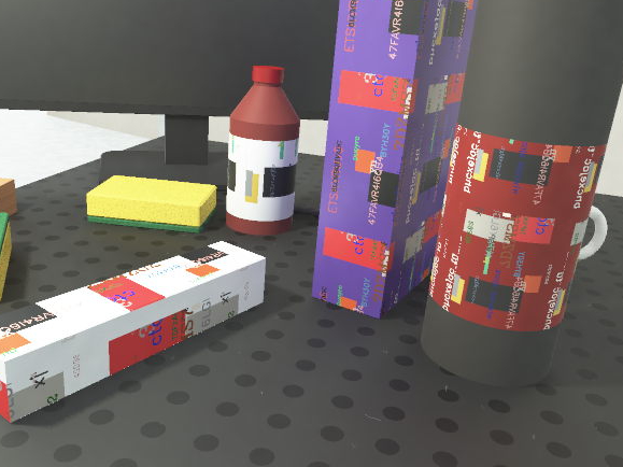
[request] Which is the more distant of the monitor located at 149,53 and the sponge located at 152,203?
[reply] Looks like the monitor.
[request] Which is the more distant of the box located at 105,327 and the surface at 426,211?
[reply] Looks like the surface at 426,211.
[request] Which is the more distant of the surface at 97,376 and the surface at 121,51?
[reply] Looks like the surface at 121,51.
